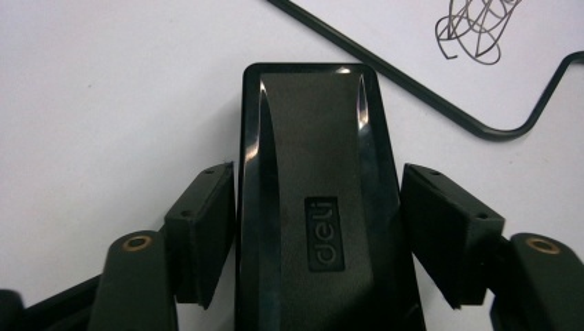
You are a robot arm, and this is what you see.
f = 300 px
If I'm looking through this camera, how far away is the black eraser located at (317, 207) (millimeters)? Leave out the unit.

80

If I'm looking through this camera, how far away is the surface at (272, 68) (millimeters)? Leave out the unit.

97

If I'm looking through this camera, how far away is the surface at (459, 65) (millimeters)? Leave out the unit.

148

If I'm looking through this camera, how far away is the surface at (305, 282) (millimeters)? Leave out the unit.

72

